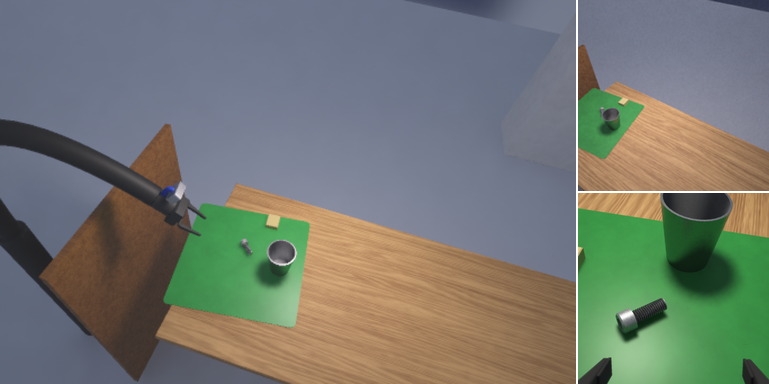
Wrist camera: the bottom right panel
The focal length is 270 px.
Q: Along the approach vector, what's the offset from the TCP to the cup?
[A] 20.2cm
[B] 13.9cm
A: [A] 20.2cm
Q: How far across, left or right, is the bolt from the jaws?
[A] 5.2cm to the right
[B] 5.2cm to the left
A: [B] 5.2cm to the left
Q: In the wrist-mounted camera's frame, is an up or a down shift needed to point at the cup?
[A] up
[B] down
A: [A] up
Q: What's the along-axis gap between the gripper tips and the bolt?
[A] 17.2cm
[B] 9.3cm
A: [A] 17.2cm
